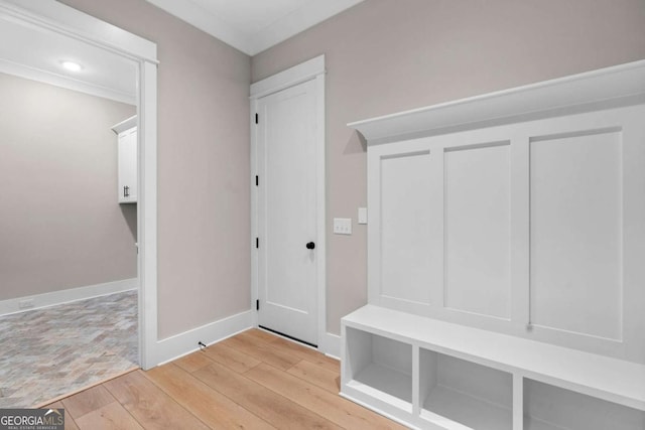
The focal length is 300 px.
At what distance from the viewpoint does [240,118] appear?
9.32 feet

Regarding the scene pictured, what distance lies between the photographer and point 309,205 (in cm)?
249

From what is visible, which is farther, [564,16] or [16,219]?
[16,219]

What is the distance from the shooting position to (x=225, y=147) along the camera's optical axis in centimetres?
271

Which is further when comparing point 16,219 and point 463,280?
point 16,219

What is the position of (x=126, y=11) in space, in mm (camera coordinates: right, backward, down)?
(-1368, -2078, -1420)

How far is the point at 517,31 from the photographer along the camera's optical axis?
5.27 ft

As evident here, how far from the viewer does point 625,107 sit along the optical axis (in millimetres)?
1320

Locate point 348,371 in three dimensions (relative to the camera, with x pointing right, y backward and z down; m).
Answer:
(0.16, -1.87, 0.98)

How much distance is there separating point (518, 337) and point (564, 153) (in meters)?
0.97

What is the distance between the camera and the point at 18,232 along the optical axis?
11.2ft

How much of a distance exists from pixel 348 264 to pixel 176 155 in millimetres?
1596

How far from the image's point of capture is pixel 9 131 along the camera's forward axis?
335 cm

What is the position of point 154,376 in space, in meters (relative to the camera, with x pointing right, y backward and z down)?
(-1.18, -2.09, 1.13)

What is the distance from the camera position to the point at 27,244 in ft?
11.5

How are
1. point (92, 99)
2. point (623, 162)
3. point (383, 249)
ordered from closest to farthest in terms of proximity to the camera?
1. point (623, 162)
2. point (383, 249)
3. point (92, 99)

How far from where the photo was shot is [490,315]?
166 centimetres

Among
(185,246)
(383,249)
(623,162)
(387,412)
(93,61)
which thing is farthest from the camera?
(93,61)

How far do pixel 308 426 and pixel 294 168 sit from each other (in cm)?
184

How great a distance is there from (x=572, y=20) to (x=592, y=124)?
1.78 feet

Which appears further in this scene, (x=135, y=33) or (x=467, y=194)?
(x=135, y=33)

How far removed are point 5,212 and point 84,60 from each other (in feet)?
6.29

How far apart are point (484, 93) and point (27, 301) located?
499cm
